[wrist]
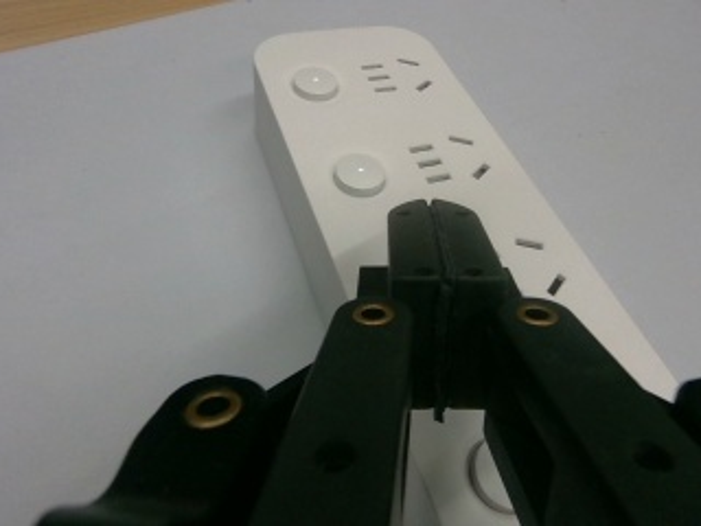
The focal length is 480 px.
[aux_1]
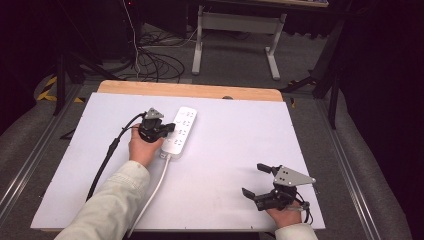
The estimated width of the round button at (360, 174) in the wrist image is 1.4 centimeters.
